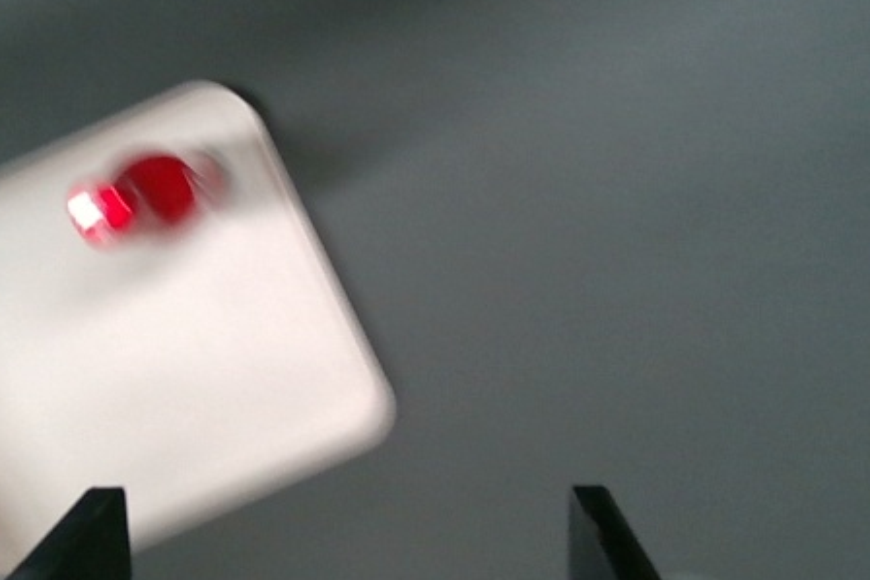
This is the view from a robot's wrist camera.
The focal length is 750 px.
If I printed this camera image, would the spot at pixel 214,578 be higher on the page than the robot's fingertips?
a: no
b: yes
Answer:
a
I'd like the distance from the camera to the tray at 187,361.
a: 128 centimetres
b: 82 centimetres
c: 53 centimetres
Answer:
c
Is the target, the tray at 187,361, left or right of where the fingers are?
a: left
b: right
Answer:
a
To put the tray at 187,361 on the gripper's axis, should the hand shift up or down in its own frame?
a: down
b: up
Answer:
a
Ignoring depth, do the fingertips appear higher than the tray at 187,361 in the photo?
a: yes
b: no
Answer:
b
